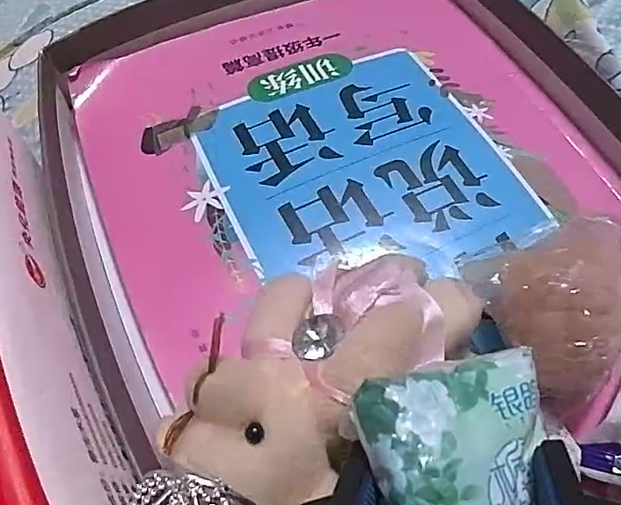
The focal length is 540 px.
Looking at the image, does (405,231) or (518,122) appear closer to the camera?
(405,231)

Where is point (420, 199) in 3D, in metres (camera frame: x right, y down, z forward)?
(0.043, -0.021, 0.213)

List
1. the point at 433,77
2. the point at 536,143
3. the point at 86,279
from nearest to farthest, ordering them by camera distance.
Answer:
the point at 86,279
the point at 536,143
the point at 433,77

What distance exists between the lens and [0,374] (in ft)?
0.352

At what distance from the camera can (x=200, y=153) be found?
0.230 metres

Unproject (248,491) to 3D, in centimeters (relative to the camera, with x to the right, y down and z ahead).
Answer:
(-1.7, 5.4, 11.6)

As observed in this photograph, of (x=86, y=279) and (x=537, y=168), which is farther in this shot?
(x=537, y=168)

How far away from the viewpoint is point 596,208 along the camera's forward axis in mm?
211

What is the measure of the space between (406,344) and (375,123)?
129 millimetres

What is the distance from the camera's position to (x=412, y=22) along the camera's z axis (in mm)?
274

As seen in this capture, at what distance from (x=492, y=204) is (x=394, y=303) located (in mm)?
93

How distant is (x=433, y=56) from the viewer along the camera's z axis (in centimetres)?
26.0

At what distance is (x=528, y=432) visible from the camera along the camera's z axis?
10.8 cm

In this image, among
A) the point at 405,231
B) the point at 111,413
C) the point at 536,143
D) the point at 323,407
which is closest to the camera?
the point at 323,407

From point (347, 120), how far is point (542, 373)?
0.457 feet

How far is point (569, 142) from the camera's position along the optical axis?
0.757 ft

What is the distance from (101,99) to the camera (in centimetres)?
24.5

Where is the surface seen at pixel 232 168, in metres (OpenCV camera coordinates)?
(-0.034, -0.035, 0.224)

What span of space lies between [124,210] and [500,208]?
155 millimetres

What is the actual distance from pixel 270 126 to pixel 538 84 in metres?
0.136

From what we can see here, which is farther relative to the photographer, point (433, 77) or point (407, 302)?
point (433, 77)

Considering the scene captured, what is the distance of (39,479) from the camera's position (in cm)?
9.6

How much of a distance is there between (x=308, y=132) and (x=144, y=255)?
3.40 inches
